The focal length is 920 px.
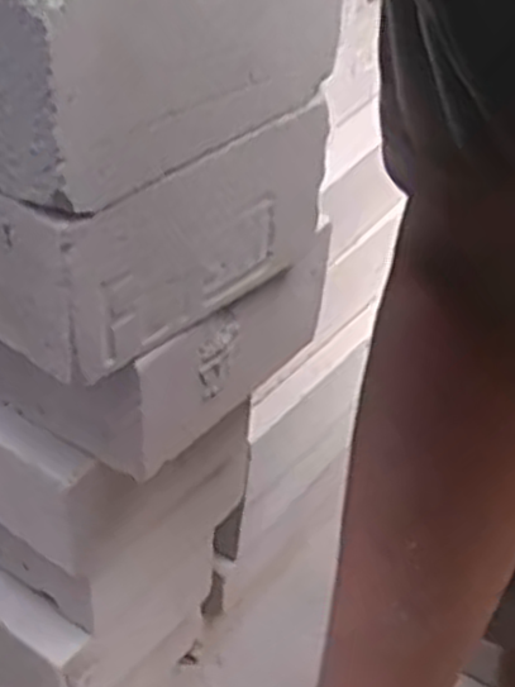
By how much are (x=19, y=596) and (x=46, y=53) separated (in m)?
0.475

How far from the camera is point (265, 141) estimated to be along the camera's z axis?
527 mm

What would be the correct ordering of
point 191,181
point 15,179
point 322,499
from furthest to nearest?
point 322,499
point 191,181
point 15,179

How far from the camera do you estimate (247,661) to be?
3.966 feet

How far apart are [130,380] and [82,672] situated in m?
0.331

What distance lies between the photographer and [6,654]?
0.831 meters

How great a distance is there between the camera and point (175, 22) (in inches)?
17.26

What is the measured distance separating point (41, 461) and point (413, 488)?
288mm

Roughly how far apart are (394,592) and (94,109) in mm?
243

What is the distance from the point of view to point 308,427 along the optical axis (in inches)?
40.19

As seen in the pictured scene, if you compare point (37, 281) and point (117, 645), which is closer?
point (37, 281)

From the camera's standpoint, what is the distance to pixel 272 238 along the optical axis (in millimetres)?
572

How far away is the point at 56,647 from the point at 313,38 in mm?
473

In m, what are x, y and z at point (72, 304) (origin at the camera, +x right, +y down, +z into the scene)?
(-0.093, -0.019, 0.463)

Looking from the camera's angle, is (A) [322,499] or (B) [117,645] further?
(A) [322,499]

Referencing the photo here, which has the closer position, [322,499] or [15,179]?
[15,179]

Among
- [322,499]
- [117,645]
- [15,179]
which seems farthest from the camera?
[322,499]

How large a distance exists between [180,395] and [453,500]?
8.98 inches

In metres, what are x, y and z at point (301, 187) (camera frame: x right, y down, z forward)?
(0.023, -0.087, 0.574)

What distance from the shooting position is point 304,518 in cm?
115.9

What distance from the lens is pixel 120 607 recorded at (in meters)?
0.736

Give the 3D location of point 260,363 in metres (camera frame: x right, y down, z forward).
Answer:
(0.000, 0.015, 0.641)

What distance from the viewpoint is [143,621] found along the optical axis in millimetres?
780
